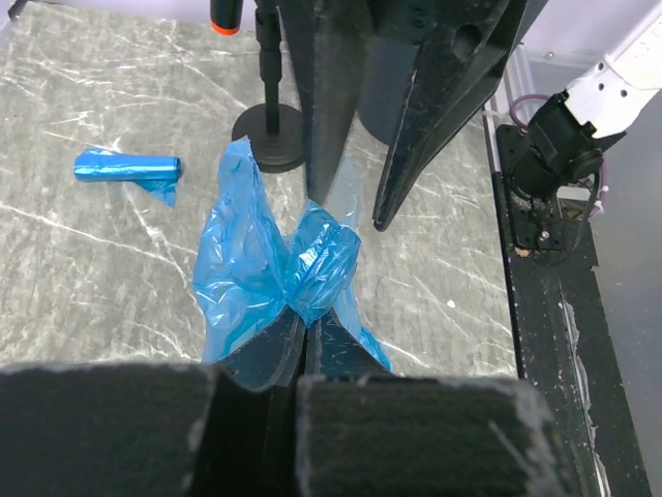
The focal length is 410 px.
Would the spot at pixel (219, 319) be farther from the viewpoint than the spot at pixel (407, 138)? (yes/no)
Yes

Going by depth from the camera, is the spot at pixel (271, 157) the nearer one relative to the spot at pixel (631, 154)? (yes/no)
Yes

How far does the camera sit from the spot at pixel (502, 244)?
53.0 cm

What's the as-the-crow-flies distance from the spot at pixel (502, 244) to the spot at pixel (143, 280)?
44.4 cm

